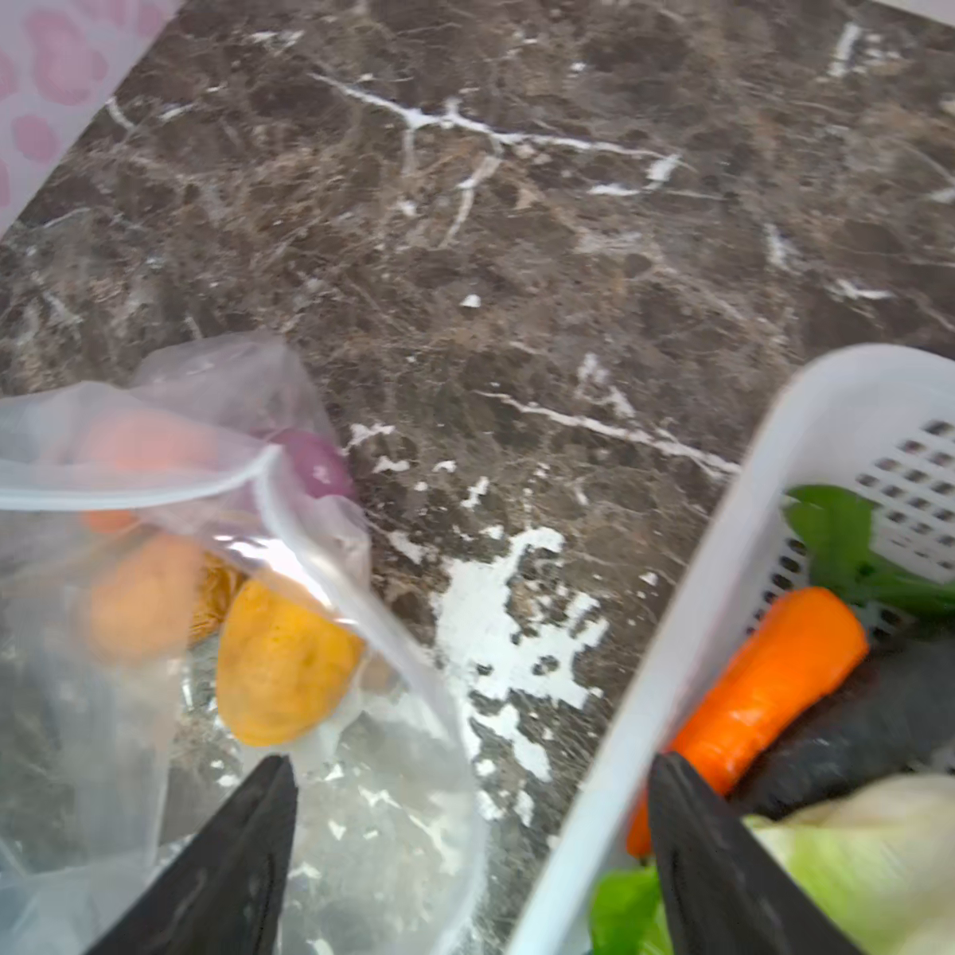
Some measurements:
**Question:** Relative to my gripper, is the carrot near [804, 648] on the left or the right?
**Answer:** Right

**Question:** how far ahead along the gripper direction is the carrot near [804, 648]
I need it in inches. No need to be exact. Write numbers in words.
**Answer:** Four inches

